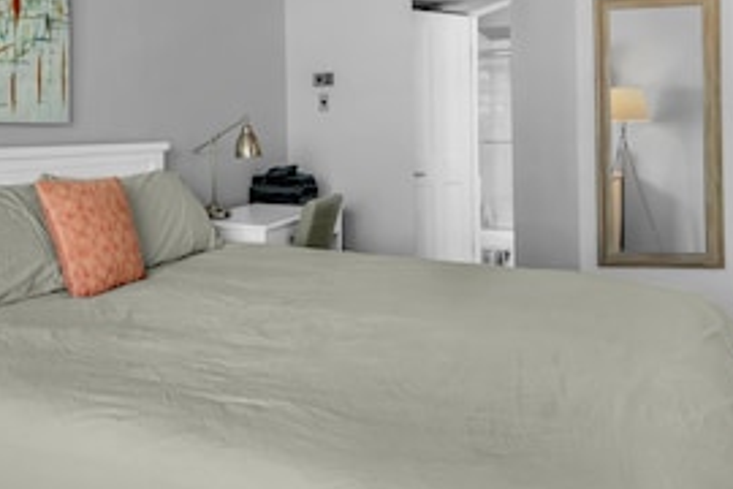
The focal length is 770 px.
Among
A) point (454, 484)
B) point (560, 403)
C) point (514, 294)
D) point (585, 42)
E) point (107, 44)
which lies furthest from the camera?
point (585, 42)

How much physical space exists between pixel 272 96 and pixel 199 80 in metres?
0.94

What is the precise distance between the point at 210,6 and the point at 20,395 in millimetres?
3043

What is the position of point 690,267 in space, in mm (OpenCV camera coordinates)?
(1720, 83, 4800)

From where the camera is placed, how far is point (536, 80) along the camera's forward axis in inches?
197

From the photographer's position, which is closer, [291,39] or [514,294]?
[514,294]

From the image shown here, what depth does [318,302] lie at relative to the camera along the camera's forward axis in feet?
7.50

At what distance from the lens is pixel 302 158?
5.10 metres

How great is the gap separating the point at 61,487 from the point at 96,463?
0.28 ft

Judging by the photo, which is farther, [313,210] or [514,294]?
[313,210]

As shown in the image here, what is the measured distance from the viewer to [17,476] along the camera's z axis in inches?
53.7

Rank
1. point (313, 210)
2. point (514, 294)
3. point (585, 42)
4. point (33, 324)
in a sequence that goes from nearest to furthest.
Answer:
point (33, 324) → point (514, 294) → point (313, 210) → point (585, 42)

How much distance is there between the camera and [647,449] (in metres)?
1.40

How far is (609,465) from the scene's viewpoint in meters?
1.33

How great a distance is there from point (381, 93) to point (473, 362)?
3.35 m

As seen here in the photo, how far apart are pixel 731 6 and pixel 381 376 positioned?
3794 mm

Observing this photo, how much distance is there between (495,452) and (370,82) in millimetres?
3819

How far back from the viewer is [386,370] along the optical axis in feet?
5.63

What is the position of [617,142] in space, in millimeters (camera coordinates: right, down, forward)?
(1366, -609, 4729)

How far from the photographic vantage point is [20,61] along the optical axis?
267 cm

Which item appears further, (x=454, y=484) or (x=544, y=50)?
(x=544, y=50)

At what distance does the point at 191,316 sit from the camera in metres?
2.12

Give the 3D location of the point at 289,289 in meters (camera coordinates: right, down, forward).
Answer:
(-0.25, 0.13, 2.44)
